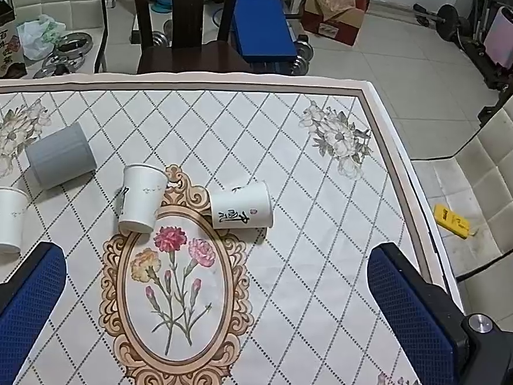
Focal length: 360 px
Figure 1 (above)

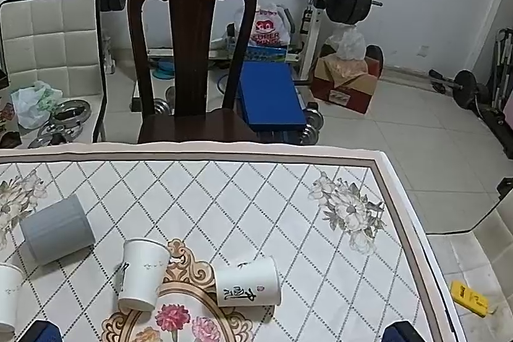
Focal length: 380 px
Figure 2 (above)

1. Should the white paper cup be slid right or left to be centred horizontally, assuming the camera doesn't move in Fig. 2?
Right.
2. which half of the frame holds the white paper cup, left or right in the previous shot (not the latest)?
Left.
